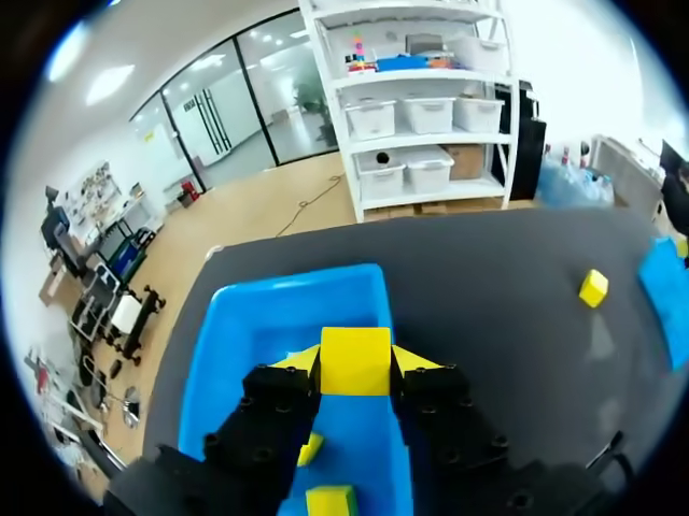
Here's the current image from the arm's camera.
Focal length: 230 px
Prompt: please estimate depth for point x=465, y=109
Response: roughly 99.4 cm

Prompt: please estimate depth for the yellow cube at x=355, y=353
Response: roughly 10.1 cm

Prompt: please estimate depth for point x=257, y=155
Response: roughly 295.3 cm

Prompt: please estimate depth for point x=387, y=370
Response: roughly 9.7 cm

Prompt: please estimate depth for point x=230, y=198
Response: roughly 257.4 cm

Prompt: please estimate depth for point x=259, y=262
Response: roughly 33.0 cm

